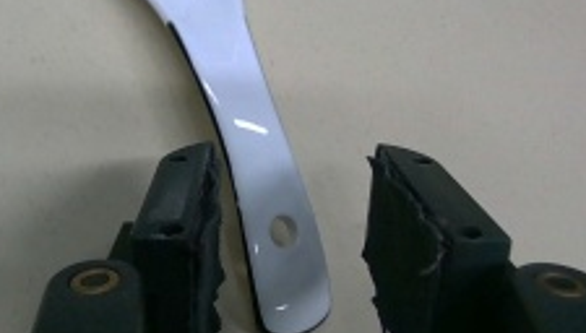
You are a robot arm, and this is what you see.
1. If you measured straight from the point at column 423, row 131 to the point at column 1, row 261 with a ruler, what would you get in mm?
108 mm
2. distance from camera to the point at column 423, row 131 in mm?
155 mm
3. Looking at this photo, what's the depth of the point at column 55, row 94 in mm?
114 mm
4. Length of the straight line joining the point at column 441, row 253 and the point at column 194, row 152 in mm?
43 mm
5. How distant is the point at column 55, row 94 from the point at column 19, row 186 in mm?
21 mm
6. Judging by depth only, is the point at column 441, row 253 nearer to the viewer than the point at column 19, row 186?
yes
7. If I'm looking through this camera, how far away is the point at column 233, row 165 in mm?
111 mm
